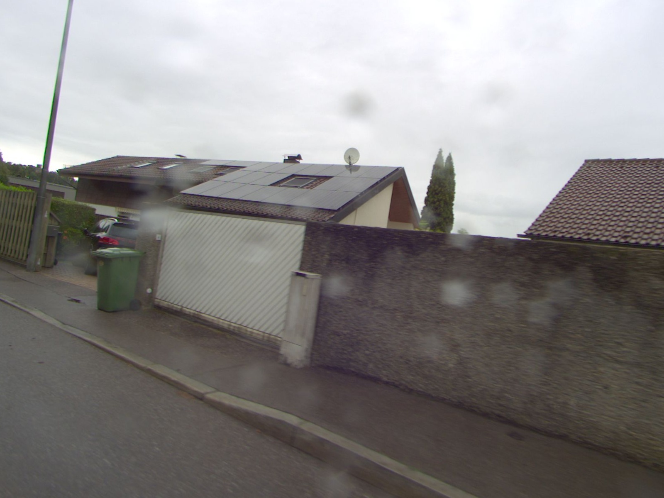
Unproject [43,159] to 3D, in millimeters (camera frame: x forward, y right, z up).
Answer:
(10252, -6900, 2060)

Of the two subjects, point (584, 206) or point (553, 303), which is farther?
point (584, 206)

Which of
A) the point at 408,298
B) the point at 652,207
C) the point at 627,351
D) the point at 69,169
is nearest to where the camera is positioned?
the point at 627,351

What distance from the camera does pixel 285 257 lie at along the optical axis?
6163 mm

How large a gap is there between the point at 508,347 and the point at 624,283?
1.14 meters

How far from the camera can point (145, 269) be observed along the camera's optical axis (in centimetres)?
772

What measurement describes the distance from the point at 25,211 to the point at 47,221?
1236 mm

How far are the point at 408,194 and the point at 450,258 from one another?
50.0 ft

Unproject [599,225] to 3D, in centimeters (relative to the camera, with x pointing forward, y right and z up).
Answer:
(1096, 738, 63)

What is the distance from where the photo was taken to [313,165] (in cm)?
2015

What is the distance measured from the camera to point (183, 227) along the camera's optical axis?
7.65m

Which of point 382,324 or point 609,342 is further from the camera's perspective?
point 382,324

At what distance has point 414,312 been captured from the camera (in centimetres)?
452

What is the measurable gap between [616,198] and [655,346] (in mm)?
11055

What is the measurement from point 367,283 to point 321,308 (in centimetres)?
75

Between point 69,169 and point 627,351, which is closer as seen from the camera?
point 627,351

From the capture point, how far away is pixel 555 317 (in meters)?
3.72

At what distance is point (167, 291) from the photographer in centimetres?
772

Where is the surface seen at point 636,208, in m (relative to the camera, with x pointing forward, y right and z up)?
(11.29, 8.71, 1.12)

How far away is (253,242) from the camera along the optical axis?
21.7 ft

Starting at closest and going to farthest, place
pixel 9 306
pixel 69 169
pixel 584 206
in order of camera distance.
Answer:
pixel 9 306 → pixel 584 206 → pixel 69 169

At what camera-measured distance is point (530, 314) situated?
3.84 metres

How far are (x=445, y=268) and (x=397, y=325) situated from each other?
2.75ft
